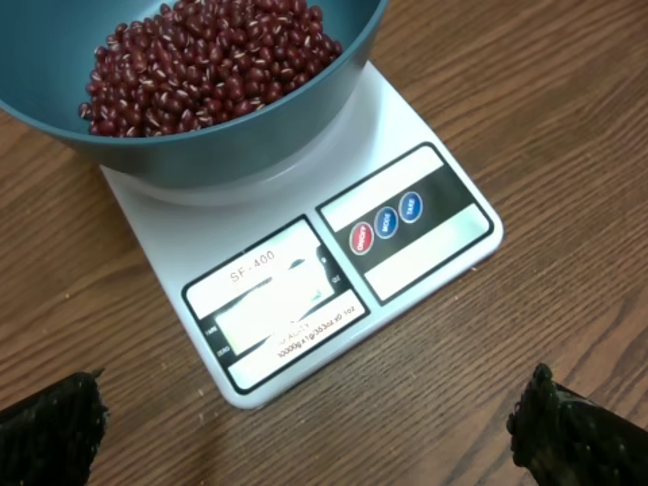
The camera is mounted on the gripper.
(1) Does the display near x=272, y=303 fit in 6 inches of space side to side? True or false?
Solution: True.
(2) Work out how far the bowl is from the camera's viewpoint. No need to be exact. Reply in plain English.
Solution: Its depth is about 7 inches.
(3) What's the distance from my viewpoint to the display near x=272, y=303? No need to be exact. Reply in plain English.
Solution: Approximately 8 inches.
